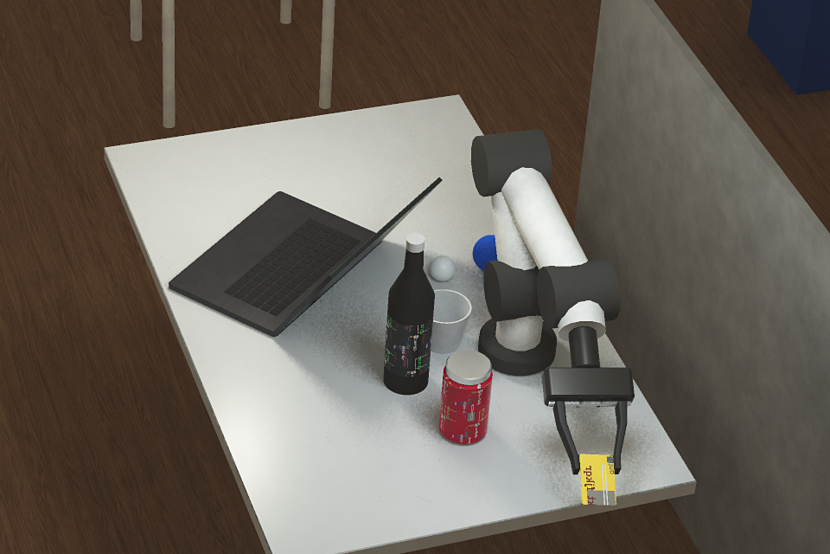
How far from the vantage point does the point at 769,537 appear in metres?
4.50

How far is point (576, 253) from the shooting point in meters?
4.04

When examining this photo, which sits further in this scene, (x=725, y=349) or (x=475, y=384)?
(x=725, y=349)

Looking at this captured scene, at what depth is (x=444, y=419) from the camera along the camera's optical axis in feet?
13.28

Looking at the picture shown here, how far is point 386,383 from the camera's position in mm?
4163

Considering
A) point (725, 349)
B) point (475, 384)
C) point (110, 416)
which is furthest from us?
point (110, 416)

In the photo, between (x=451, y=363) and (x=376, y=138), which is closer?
(x=451, y=363)

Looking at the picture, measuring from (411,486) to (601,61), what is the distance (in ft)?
4.10

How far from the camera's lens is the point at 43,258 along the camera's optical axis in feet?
17.81

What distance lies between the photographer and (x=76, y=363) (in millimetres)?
5163

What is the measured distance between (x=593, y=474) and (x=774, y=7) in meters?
2.50

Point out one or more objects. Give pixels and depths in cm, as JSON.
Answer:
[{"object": "laptop", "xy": [280, 261], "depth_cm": 439.4}, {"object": "jar", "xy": [465, 396], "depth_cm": 399.5}]

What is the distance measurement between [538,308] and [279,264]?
0.52 metres

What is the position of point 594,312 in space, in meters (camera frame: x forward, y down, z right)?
(3.995, 0.058, 0.289)

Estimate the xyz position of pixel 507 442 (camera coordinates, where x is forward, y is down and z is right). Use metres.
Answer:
(4.074, 0.272, 0.153)

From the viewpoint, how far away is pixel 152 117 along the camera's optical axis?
5869 millimetres

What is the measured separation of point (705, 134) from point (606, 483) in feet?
2.81

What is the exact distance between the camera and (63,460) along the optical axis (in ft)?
16.18
